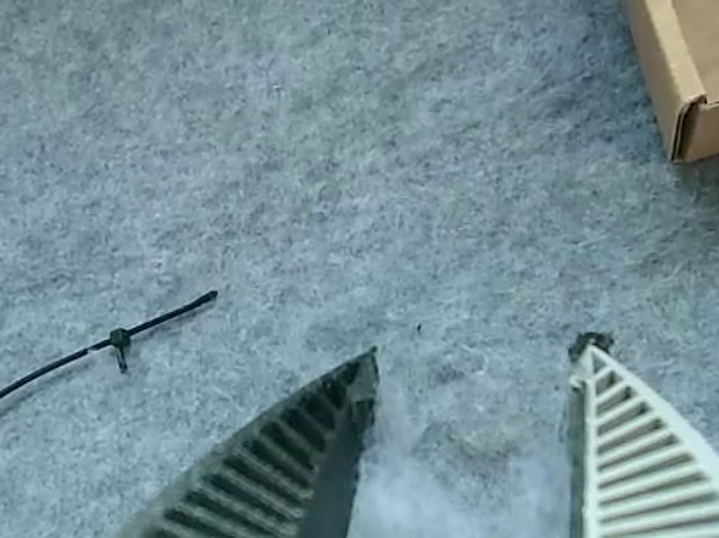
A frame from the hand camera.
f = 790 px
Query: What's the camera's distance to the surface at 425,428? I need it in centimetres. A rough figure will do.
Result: approximately 22 centimetres
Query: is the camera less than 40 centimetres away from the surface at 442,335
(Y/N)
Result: Y
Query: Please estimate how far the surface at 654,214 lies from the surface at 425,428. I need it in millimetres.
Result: approximately 84 millimetres
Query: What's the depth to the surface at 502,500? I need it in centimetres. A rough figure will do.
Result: approximately 21 centimetres
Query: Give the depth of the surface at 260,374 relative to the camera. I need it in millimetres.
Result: approximately 234 millimetres
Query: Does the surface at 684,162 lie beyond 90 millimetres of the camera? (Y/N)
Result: Y
